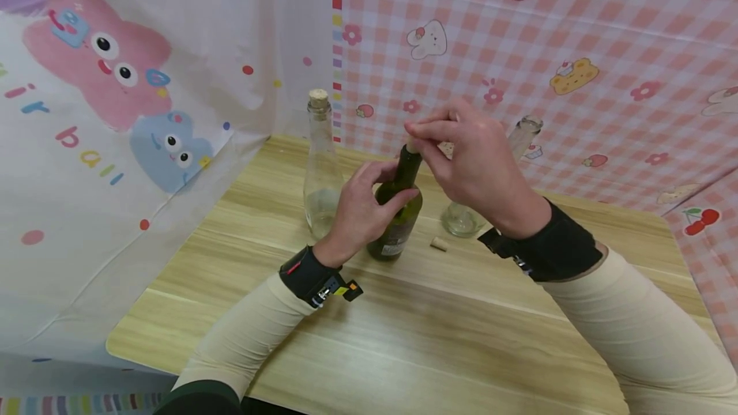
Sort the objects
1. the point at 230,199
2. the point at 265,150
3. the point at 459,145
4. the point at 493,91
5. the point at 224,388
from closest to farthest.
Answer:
the point at 459,145 < the point at 224,388 < the point at 493,91 < the point at 230,199 < the point at 265,150

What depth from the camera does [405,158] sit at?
1.167 feet

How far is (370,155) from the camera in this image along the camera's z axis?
2.444 ft

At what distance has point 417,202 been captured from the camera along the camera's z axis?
1.434 feet

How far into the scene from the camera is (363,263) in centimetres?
55.3

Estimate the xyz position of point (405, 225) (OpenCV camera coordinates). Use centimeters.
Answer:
(5.3, 3.2, 45.5)

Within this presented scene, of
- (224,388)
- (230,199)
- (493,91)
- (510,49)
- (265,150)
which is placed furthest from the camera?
(265,150)

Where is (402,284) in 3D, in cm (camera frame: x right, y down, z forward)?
(5.7, 15.8, 53.4)

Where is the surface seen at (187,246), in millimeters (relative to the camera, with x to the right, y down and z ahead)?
(-351, 83, 549)

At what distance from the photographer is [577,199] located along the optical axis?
0.704m

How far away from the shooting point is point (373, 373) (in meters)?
0.448

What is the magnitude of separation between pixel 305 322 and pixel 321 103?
0.386 m

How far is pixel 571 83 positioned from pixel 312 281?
564mm

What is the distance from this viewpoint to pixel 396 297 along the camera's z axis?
0.523m

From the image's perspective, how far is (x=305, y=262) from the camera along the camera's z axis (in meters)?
0.365

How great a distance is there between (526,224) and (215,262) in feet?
1.686

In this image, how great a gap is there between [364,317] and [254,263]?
23.0cm

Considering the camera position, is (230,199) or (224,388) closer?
(224,388)

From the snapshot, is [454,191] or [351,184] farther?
[351,184]

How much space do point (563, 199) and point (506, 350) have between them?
1.478 ft

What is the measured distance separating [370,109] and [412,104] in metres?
0.099

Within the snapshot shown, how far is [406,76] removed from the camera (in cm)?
56.4

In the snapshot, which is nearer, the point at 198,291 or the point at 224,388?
the point at 224,388
